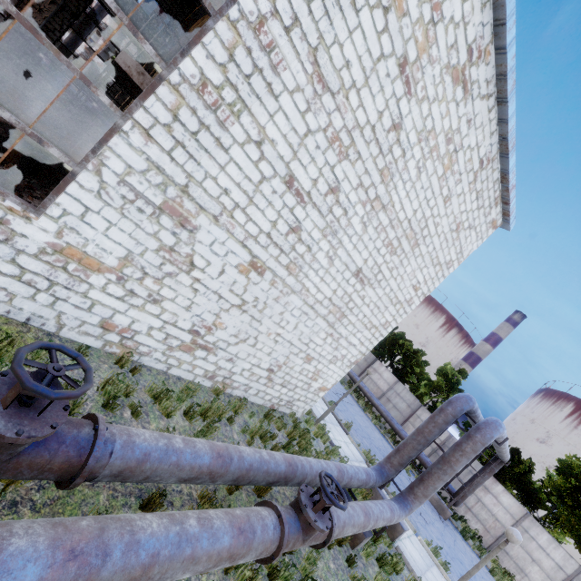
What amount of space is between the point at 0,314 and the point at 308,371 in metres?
8.09

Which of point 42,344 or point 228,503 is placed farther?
point 228,503

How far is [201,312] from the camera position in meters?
6.83

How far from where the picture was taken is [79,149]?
12.5m

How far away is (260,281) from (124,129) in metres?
3.98

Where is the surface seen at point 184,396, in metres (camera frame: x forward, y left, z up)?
(6.62, 2.41, -2.41)

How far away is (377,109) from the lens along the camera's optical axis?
6.20 metres

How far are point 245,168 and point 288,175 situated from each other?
37.3 inches

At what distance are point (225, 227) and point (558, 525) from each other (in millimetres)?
34118

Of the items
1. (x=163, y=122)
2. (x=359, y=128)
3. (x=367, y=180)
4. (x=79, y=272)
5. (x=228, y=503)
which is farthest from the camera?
(x=367, y=180)

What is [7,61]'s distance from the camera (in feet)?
25.0

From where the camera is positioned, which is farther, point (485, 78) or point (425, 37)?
point (485, 78)

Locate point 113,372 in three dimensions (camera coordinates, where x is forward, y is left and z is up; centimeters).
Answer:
(592, 360, -167)

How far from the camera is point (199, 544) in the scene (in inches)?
123

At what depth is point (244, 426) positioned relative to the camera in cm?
816

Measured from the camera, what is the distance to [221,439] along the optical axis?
6.93 meters

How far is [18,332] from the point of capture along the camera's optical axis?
195 inches

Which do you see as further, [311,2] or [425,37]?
[425,37]

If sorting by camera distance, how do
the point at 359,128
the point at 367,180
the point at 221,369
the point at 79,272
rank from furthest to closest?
the point at 221,369 → the point at 367,180 → the point at 359,128 → the point at 79,272

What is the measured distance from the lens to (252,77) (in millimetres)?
4836

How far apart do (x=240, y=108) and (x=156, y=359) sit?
18.6ft

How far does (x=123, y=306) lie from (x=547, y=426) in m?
97.4

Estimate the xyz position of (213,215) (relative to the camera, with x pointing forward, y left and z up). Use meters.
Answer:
(5.75, 1.52, 1.48)
